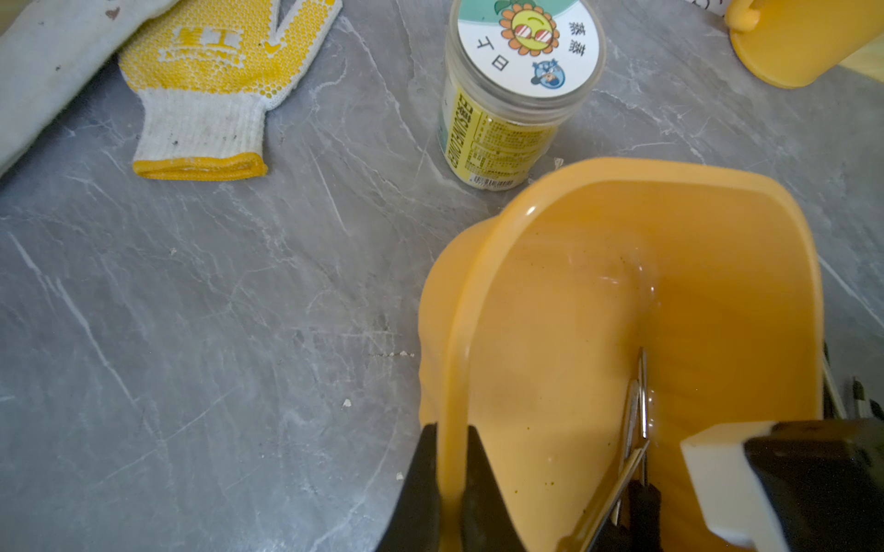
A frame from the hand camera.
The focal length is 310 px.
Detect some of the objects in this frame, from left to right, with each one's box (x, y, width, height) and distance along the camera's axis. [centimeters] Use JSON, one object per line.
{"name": "yellow white glove", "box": [119, 0, 223, 181], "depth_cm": 20.3}
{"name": "plastic jar", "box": [439, 0, 166, 191], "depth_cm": 14.6}
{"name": "metal utensil", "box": [576, 440, 73, 111], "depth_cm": 16.5}

